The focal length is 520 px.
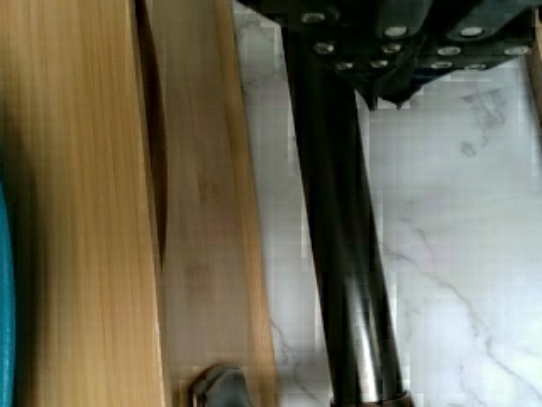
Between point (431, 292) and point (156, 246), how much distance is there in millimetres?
127

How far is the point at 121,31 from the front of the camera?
0.135 metres

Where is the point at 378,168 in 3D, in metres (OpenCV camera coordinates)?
(0.046, -0.015, 0.222)

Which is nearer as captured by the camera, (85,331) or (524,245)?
(85,331)

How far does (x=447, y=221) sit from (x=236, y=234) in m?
0.087

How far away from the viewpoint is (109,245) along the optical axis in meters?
0.128

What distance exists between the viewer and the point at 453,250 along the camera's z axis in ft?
0.695

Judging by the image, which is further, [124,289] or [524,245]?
[524,245]

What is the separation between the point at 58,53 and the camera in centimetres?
13.8

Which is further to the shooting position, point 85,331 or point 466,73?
point 466,73

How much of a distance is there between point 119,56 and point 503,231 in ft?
0.521

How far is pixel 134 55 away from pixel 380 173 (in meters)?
0.122

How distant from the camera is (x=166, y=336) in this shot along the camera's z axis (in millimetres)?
128

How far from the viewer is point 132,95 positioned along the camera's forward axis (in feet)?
0.434

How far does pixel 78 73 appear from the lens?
13.6 cm

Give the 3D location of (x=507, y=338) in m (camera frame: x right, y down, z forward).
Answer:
(0.092, 0.052, 0.204)

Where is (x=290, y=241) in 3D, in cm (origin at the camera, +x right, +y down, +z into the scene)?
(0.8, 1.7, 22.7)

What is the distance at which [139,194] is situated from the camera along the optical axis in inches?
5.06

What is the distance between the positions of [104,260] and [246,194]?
0.099 metres

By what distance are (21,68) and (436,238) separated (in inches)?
6.34

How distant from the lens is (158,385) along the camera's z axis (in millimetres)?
122
